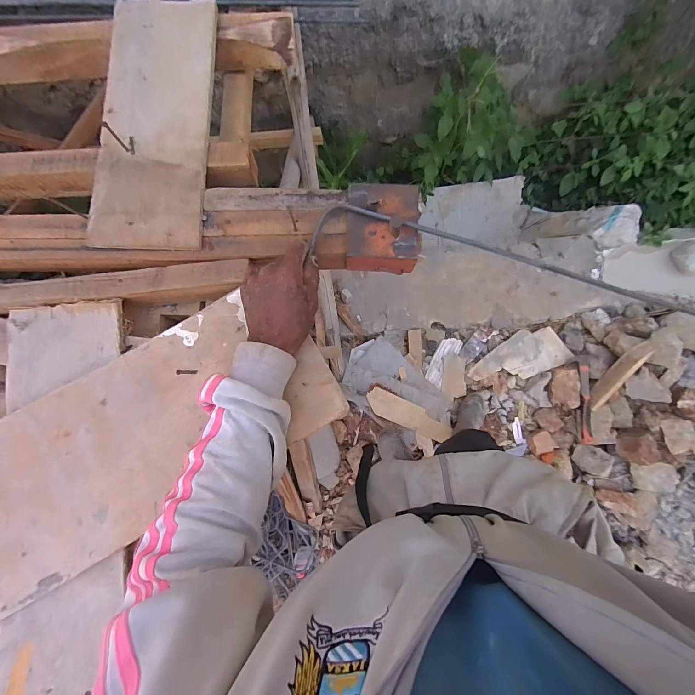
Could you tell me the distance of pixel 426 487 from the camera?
439 millimetres

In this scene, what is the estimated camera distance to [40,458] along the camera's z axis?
0.404 meters

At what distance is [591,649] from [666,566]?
1781 mm

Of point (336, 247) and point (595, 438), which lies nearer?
point (336, 247)

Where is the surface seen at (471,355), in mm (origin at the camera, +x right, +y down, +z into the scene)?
(512, 33, 1410)

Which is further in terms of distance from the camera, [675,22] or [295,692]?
[675,22]

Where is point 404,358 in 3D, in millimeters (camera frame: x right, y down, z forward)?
(235, 45, 1414)

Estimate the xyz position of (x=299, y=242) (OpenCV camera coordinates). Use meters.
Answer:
(-0.055, -0.120, 0.389)

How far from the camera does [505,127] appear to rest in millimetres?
1437

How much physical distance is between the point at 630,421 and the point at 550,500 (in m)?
1.260

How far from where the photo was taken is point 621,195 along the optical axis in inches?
63.44

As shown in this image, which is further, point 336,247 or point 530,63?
point 530,63

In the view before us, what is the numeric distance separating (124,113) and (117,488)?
19.32 inches

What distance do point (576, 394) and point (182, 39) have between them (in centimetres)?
155.2

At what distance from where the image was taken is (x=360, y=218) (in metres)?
0.434

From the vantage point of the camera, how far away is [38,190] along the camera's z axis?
50.9 cm

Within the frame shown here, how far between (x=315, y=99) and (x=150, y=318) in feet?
4.558

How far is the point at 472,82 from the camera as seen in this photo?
1230mm

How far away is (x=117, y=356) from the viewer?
1.408ft

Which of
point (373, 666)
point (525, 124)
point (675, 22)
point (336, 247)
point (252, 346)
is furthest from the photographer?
point (525, 124)

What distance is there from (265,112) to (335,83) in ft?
1.085

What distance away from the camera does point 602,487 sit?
1342 mm

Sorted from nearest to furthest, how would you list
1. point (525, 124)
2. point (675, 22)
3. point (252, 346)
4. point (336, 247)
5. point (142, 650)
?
point (142, 650) → point (252, 346) → point (336, 247) → point (675, 22) → point (525, 124)
